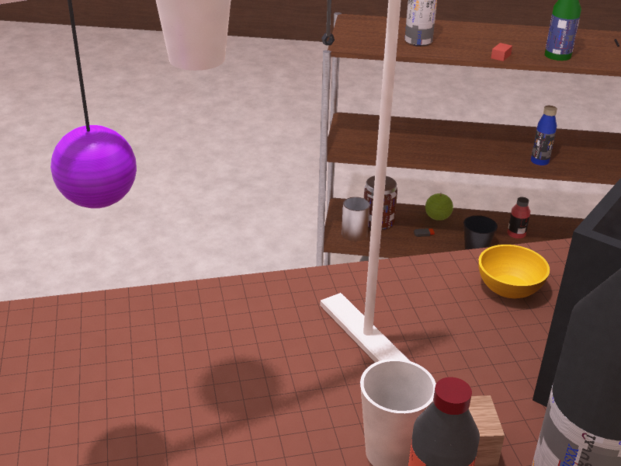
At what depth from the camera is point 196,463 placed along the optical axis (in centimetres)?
80.2

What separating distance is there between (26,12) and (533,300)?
3876mm

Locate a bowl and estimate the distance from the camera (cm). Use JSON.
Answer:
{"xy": [513, 270], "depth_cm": 106.3}

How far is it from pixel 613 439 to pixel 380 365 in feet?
0.76

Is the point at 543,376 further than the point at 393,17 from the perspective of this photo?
Yes

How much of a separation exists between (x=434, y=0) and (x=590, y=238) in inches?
46.83

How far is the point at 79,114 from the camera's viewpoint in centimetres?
339.6

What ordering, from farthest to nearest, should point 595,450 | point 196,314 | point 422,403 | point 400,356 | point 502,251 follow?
point 502,251 → point 196,314 → point 400,356 → point 422,403 → point 595,450

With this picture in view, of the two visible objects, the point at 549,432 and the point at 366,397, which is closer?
the point at 549,432

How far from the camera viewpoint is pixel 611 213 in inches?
31.75

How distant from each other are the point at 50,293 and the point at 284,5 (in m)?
2.20

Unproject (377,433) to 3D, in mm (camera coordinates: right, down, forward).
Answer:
(63, 188, 766)

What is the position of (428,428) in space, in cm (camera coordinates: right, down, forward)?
(9.7, 16.2, 67.6)

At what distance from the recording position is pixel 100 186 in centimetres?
63.0

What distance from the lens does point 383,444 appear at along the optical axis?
77.2 cm

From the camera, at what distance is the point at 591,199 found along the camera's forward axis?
114.92 inches

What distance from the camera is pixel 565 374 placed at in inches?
25.37

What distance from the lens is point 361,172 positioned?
9.988ft

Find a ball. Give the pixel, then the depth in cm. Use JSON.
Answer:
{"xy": [93, 166], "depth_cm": 62.4}
